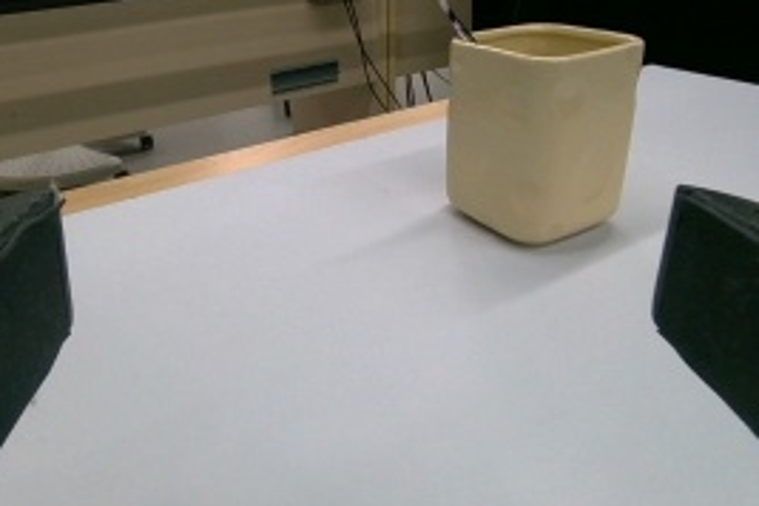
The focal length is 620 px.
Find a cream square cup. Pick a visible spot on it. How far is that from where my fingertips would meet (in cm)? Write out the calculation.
Where the fingertips would meet: pixel (346, 214), depth ≈ 11.4 cm
Cream square cup: pixel (541, 109), depth ≈ 31.1 cm
Forward = object depth − fingertip depth = 31.1 − 11.4 = 19.7 cm
Right of the fingertips ≈ 11.5 cm
Down from the fingertips ≈ -4.0 cm
Total distance = √(forward² + right² + down²) = √(19.7² + 11.5² + (-4.0)²) = 23.2 cm
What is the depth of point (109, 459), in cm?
22.8
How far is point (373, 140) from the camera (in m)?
0.524
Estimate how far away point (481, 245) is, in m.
0.354
